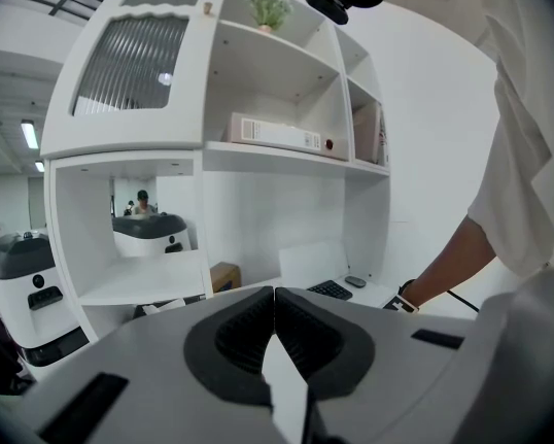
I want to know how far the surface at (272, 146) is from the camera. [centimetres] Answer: 28.9
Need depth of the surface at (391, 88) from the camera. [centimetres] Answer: 49.1
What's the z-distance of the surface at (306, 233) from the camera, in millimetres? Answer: 958
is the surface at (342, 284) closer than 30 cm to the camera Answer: No
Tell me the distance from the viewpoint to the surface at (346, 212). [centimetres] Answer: 78.4
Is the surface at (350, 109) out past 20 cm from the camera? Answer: Yes
